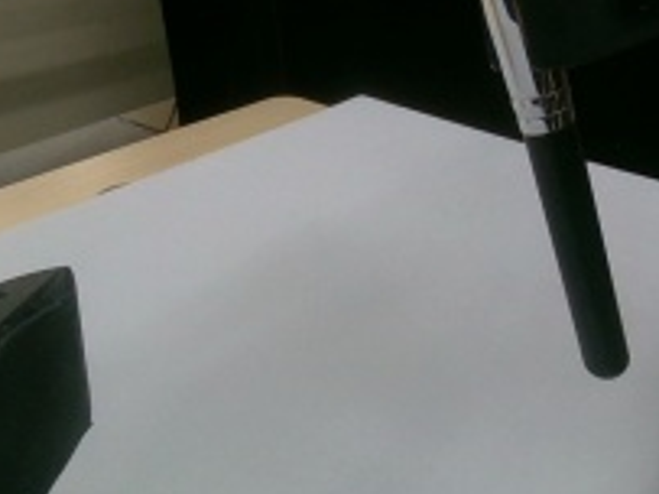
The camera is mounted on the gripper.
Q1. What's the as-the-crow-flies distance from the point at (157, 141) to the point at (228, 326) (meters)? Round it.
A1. 0.31 metres.

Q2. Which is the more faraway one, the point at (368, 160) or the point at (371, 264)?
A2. The point at (368, 160).

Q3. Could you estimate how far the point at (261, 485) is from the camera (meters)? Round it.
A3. 0.27 metres.

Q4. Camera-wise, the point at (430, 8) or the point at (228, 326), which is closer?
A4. The point at (228, 326).

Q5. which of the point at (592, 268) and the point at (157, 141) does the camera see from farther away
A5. The point at (157, 141).

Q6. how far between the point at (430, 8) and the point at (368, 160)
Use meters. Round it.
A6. 0.79 metres.

